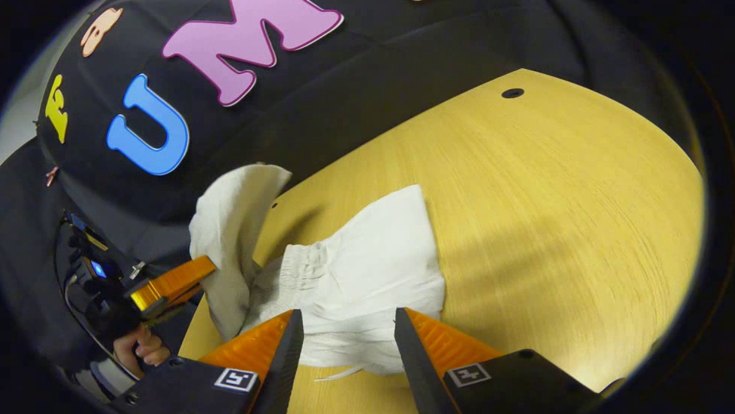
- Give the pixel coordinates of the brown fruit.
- I don't see a brown fruit.
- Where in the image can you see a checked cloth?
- The camera can't see the checked cloth from here.
